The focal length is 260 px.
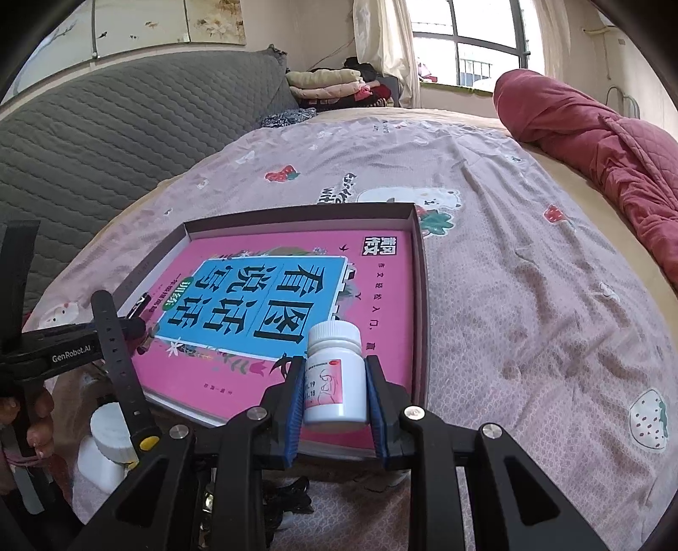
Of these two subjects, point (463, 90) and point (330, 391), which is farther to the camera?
point (463, 90)

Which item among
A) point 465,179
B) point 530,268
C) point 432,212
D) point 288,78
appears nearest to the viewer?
point 530,268

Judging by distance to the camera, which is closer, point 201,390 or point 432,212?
point 201,390

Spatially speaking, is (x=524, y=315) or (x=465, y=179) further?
(x=465, y=179)

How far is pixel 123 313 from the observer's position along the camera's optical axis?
8.60 inches

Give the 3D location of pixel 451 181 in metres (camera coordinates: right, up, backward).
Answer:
(0.184, 0.185, -0.361)

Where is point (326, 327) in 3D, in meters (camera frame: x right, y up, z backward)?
(-0.004, -0.014, -0.114)

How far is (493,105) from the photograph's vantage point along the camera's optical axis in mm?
1768

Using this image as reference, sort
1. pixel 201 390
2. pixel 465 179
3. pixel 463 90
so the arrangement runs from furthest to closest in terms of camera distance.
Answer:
pixel 463 90
pixel 465 179
pixel 201 390

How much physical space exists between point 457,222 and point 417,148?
313 mm

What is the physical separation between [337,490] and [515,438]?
9.9cm

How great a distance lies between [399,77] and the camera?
1.753 metres

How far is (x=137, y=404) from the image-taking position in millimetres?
105

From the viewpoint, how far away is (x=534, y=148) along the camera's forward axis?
0.592 metres

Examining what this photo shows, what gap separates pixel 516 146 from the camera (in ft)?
1.609

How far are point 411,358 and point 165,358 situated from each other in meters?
0.186

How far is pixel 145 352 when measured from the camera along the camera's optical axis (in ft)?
0.592

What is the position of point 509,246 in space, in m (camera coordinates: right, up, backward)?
(0.180, 0.052, -0.225)

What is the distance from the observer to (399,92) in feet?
6.065

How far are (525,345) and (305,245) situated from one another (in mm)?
220

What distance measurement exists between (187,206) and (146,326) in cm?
31.9

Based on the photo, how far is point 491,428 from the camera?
2.56 inches

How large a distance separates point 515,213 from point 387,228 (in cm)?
17.9
